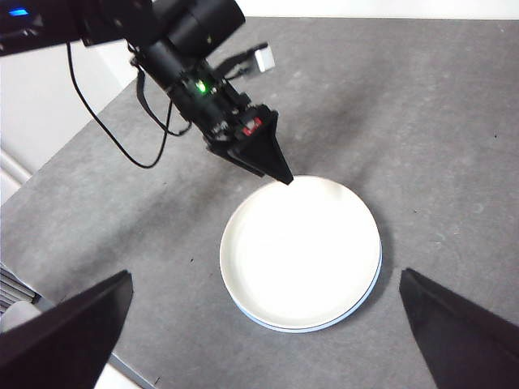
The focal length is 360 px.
(1) What is the distance that the fingertips are from the white plate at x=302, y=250? Reply in plain English.
Solution: 0.36 meters, roughly.
(2) What's the fingertip-to-target distance if the target is the black arm mount? Reply in plain English.
Solution: The black arm mount is 0.28 meters away.
